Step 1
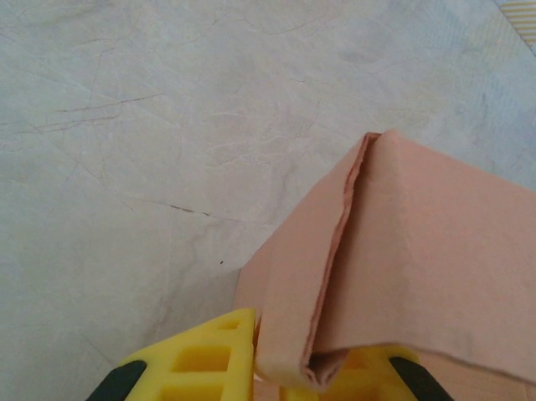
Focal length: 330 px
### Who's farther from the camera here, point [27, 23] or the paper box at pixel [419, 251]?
point [27, 23]

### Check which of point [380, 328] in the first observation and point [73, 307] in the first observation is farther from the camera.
point [73, 307] in the first observation

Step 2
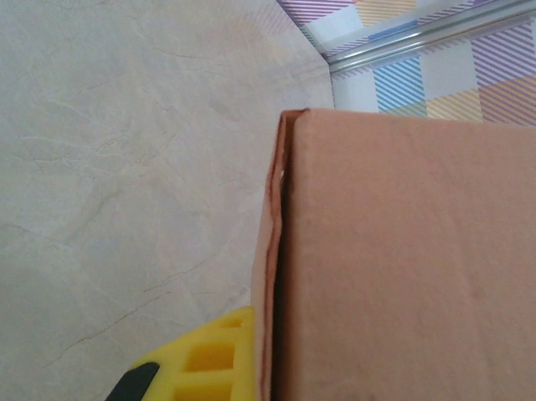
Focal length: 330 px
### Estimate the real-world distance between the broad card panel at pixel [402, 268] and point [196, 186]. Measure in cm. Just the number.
19.4

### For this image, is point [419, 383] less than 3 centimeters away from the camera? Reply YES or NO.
NO

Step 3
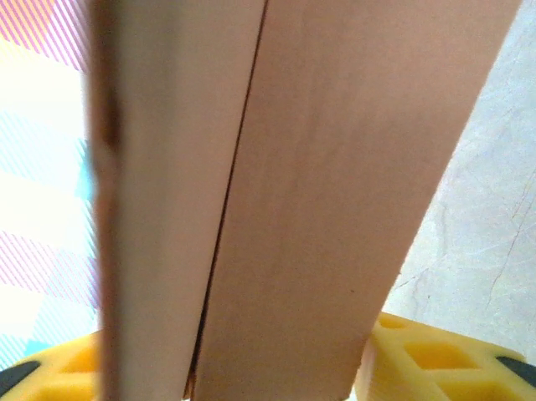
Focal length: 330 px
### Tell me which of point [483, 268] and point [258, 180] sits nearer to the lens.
point [258, 180]

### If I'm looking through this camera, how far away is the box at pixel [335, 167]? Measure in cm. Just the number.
5.6

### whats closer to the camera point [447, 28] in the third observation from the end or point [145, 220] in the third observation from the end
point [145, 220] in the third observation from the end

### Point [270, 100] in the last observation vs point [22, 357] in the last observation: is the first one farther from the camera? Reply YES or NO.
NO

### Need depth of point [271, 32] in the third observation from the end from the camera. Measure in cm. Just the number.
22.1

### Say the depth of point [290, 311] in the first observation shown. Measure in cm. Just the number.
6.4

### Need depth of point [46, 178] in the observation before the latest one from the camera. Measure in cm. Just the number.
14.0

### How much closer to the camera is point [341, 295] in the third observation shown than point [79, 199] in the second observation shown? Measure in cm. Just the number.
8.7

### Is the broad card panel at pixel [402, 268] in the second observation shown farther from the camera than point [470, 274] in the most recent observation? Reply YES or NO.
NO

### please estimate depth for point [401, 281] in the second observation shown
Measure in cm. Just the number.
4.9

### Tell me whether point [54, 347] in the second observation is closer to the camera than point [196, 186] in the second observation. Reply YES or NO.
YES

